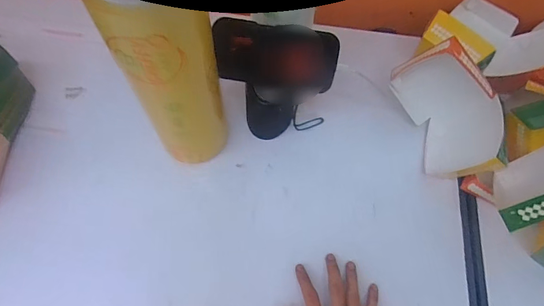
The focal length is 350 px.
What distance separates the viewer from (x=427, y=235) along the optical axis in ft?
1.752

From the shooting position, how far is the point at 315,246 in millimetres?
525

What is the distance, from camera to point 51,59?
82.5cm

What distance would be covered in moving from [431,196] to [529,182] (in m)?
0.138

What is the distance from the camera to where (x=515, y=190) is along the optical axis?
1.759 ft

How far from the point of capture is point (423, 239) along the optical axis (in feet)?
1.745

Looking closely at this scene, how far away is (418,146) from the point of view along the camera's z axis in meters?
0.578

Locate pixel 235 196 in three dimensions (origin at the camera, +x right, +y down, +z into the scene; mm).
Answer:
(-55, 66, 545)

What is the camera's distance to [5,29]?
773mm

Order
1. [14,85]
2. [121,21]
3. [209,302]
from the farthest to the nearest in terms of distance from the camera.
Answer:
[14,85]
[209,302]
[121,21]

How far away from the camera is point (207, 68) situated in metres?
0.410

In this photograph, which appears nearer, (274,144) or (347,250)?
(347,250)

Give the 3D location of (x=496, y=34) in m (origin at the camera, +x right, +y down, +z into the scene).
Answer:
(0.412, -0.217, 0.649)

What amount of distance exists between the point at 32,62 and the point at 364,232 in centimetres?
80.6

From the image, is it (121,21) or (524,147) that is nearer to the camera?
(121,21)

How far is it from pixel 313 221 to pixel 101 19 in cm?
38.1

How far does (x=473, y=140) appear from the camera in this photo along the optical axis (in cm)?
50.5

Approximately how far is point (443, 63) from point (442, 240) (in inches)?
10.35

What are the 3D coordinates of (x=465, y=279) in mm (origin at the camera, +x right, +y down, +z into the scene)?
(281, 183, 514)

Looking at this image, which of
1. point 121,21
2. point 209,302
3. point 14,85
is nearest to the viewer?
point 121,21

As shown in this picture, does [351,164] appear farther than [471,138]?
Yes

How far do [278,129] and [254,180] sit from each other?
9.4 centimetres

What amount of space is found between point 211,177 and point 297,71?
213mm
